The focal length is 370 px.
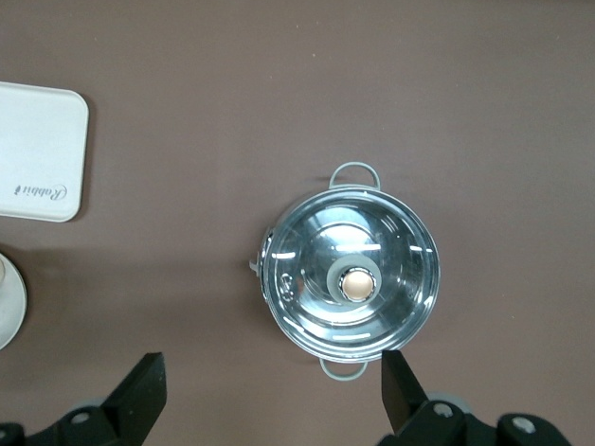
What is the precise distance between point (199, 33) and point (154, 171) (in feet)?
0.801

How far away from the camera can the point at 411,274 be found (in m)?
0.556

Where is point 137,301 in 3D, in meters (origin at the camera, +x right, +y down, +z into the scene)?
(-0.276, 0.136, 0.631)

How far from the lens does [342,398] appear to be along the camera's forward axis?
64.3 centimetres

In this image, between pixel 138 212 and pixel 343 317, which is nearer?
pixel 343 317

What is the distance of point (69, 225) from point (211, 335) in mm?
308

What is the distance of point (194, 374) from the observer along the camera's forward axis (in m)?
0.637

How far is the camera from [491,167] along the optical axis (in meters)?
0.627

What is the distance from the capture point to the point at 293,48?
61.5 cm

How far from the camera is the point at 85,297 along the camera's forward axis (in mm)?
630

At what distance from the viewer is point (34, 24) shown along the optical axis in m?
0.608

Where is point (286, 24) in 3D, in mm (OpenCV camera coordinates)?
(-18, -334, 613)

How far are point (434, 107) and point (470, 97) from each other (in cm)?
6.4

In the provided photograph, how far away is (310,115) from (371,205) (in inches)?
7.87

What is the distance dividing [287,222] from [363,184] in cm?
18.5

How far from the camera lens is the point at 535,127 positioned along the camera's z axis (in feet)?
2.048

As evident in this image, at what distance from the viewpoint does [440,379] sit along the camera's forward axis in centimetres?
64.2

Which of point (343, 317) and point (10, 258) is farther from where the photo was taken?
point (10, 258)

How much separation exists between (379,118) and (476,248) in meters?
0.280

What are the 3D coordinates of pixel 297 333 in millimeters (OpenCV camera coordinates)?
(1, 154, 508)
